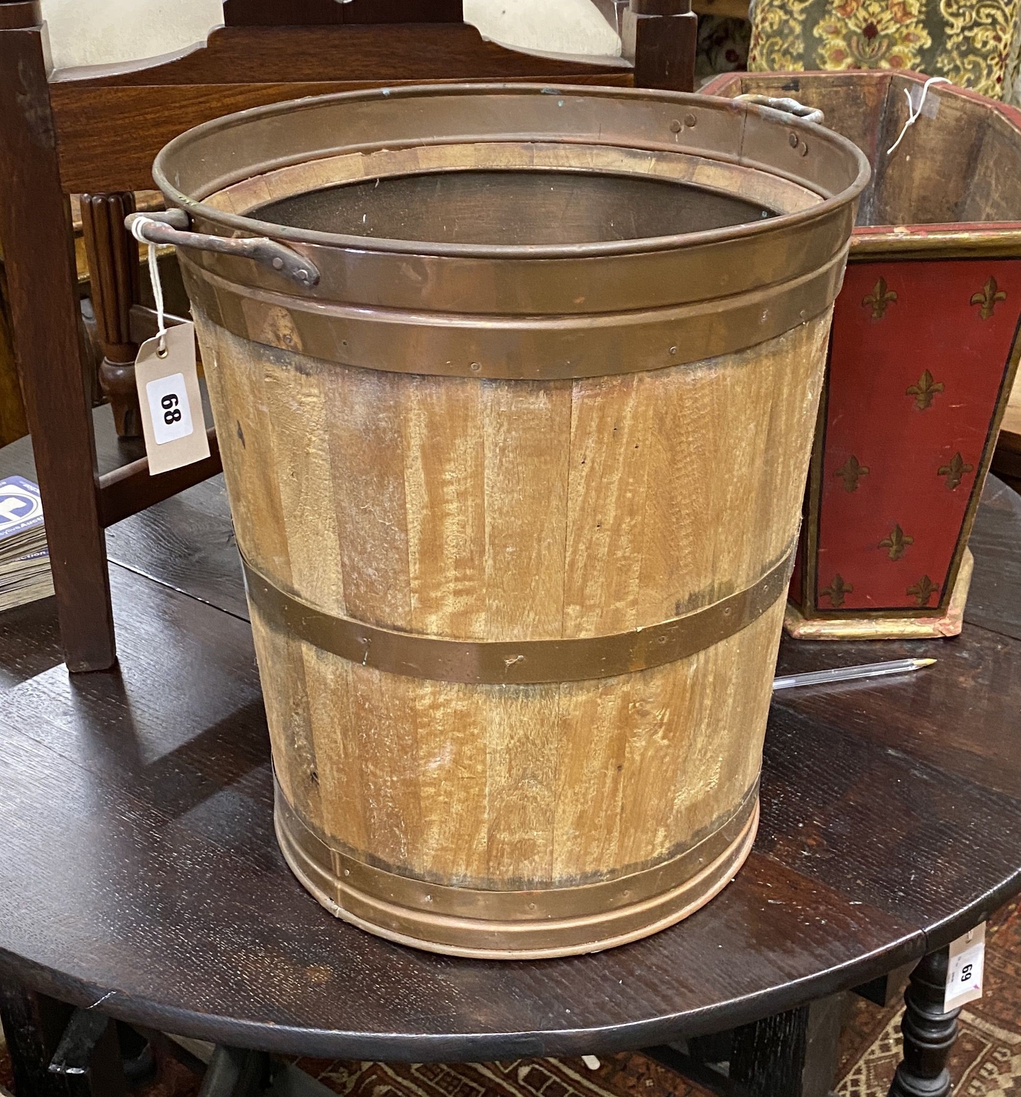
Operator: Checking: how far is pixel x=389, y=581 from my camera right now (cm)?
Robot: around 93.6 cm
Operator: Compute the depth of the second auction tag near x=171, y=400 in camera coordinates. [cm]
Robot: around 111.1 cm
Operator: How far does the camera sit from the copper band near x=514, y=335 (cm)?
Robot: around 85.8 cm
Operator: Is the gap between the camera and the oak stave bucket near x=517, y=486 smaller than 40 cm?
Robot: no
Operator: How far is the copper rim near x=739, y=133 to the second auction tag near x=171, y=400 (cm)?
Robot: around 36.9 cm
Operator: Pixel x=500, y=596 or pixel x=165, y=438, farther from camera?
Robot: pixel x=165, y=438
